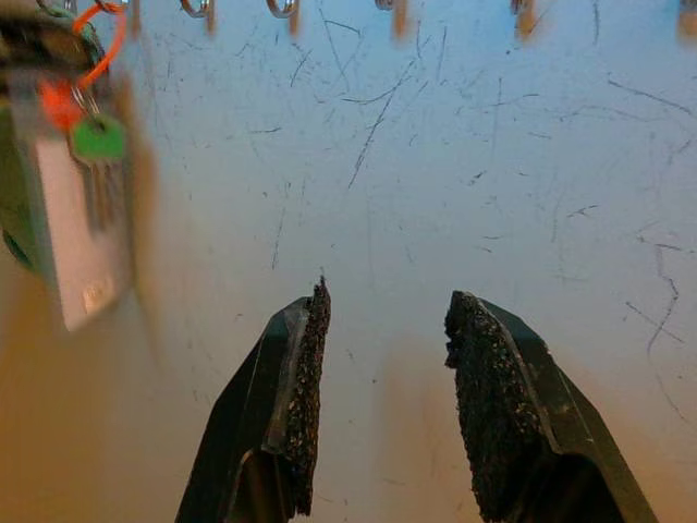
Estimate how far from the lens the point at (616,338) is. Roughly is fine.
5 inches
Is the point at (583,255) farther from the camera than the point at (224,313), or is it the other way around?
The point at (224,313)
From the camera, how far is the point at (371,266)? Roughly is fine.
7 inches
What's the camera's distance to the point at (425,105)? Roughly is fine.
6 inches
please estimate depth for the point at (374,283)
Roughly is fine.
7 inches
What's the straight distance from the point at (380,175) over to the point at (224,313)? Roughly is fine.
4 inches
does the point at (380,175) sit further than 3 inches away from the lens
Yes
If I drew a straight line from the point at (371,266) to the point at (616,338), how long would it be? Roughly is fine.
3 inches
